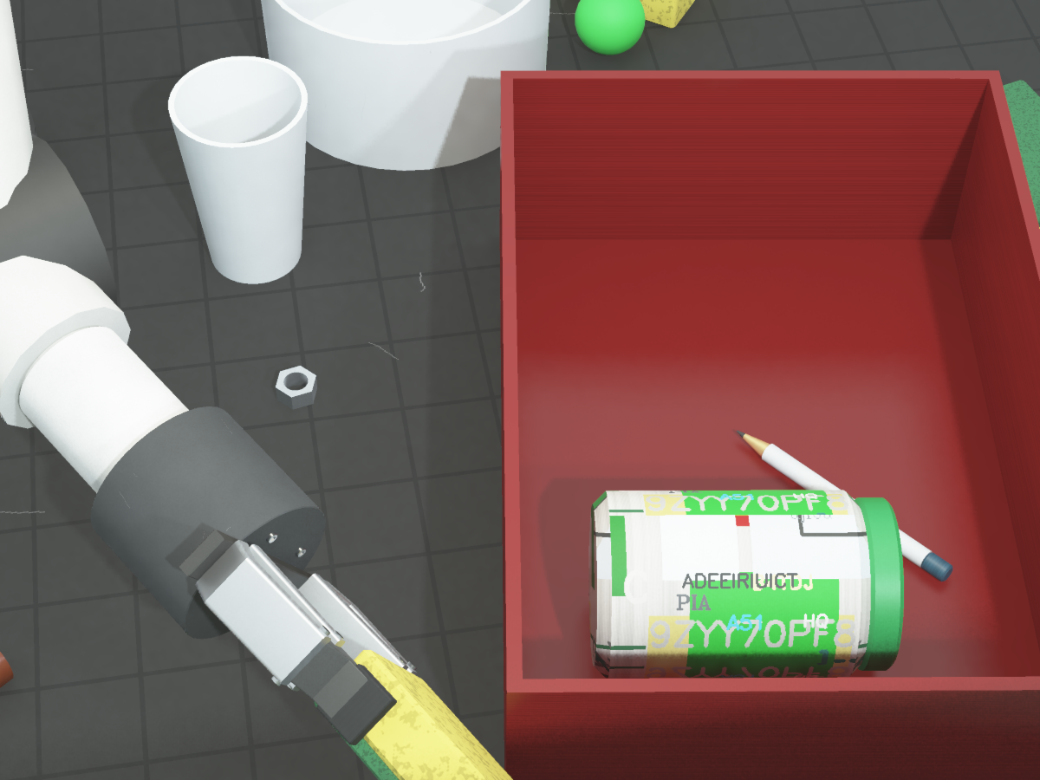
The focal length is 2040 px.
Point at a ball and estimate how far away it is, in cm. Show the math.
Location: (609, 24)
Endpoints: (575, 27), (643, 27)
Apparent size = 643 − 575 = 68 px
Real size ≈ 4.1 cm
Distance = focal length × real size / apparent size = 2040 × 4.1 / 68 = 123.0 cm
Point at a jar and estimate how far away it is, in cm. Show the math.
Location: (744, 584)
Endpoints: (588, 584), (903, 583)
Apparent size = √((903 − 588)² + (584 − 583)²) = 315 px
Real size ≈ 13.9 cm
Distance = focal length × real size / apparent size = 2040 × 13.9 / 315 = 90.0 cm
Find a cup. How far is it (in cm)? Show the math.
Location: (248, 175)
Endpoints: (225, 58), (286, 273)
Apparent size = √((286 − 225)² + (273 − 58)²) = 223 px
Real size ≈ 12.3 cm
Distance = focal length × real size / apparent size = 2040 × 12.3 / 223 = 112.5 cm
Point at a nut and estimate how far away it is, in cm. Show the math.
Location: (294, 380)
Endpoints: (275, 390), (317, 385)
Apparent size = √((317 − 275)² + (390 − 385)²) = 42 px
Real size ≈ 2.1 cm
Distance = focal length × real size / apparent size = 2040 × 2.1 / 42 = 102.0 cm
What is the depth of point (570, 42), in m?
1.263
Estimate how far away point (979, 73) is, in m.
1.063
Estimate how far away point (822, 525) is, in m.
0.905
